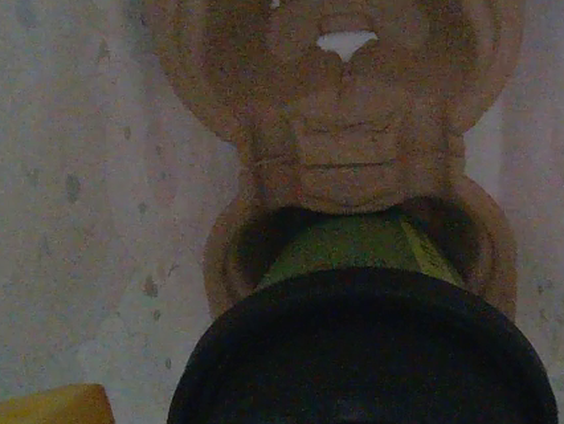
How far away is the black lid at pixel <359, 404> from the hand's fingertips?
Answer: It measures 0.3 cm.
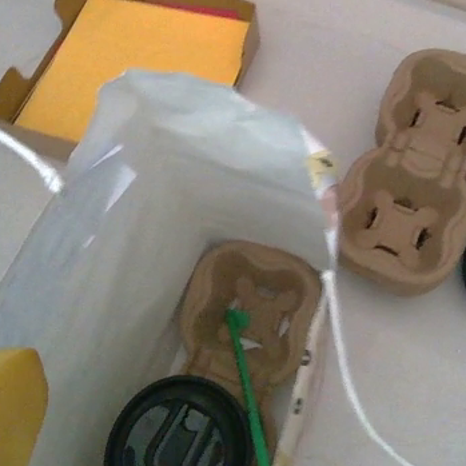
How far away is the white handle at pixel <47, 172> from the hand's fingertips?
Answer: It measures 16.8 cm.
